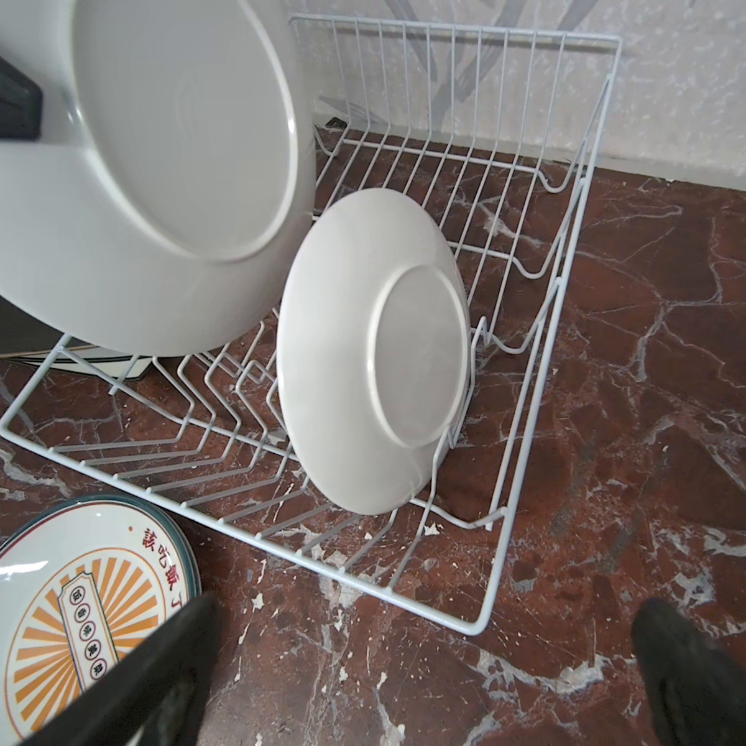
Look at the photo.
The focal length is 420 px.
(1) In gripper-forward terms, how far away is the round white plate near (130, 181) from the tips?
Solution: 111 mm
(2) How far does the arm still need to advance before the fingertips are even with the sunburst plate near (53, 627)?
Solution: 147 mm
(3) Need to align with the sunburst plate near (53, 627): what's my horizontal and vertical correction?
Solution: left by 279 mm / down by 218 mm
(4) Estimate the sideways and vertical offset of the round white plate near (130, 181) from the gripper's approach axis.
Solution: left by 106 mm / up by 78 mm
